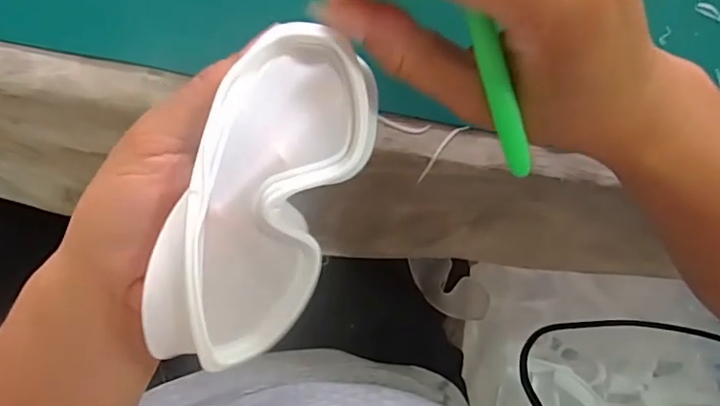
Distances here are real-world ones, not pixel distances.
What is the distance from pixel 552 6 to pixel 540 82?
26 millimetres

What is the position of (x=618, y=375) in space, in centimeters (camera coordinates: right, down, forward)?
(34.7, 23.2, 77.4)

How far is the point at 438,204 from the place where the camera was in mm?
420

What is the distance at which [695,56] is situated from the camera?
0.312 metres

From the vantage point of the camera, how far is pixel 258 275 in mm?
204

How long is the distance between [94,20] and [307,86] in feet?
0.530

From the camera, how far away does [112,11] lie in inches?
11.65

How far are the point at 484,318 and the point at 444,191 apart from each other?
22.4cm

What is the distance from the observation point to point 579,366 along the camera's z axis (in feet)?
2.406

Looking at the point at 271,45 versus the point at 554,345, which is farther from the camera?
the point at 554,345

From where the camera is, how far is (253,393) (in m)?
0.344

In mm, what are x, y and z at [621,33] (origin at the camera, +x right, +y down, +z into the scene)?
(74, -48, 164)

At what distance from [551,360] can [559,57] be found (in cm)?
66.0

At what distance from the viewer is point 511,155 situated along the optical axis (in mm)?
195

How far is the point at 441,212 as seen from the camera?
42.4cm

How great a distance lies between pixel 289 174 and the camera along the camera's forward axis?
0.186 meters

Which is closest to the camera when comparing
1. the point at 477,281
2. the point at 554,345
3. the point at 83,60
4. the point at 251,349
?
the point at 251,349

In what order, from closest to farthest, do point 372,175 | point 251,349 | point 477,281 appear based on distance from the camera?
point 251,349
point 372,175
point 477,281

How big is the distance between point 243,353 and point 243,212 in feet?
0.197

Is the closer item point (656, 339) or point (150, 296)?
point (150, 296)

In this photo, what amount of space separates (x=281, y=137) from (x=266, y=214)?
0.025 meters

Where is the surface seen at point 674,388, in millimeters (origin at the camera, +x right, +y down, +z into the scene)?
(430, 253, 786)

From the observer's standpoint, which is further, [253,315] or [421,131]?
[421,131]
